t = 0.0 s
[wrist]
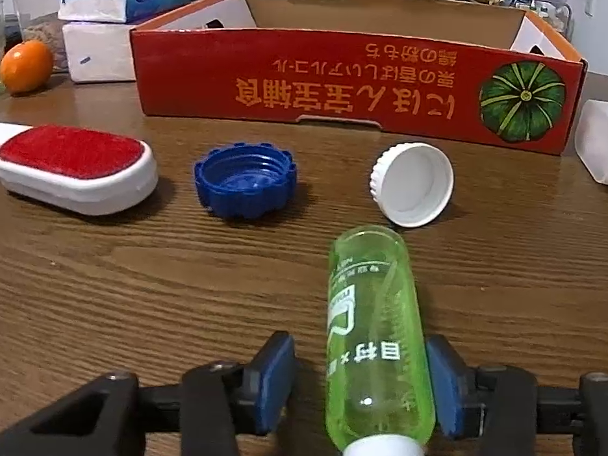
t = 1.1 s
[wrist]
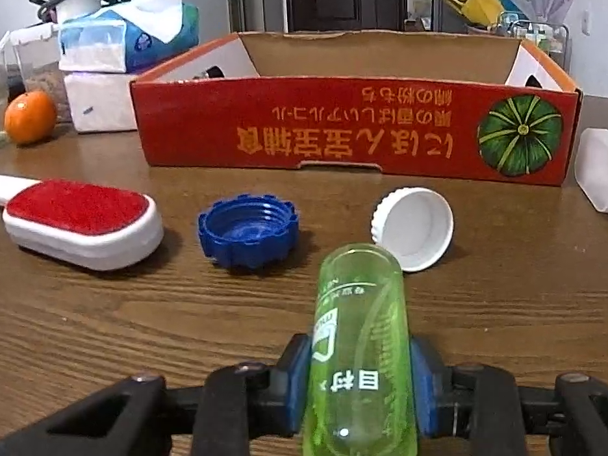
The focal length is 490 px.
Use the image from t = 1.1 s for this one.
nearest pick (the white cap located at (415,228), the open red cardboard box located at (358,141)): The white cap
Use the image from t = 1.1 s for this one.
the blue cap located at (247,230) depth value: 24.9cm
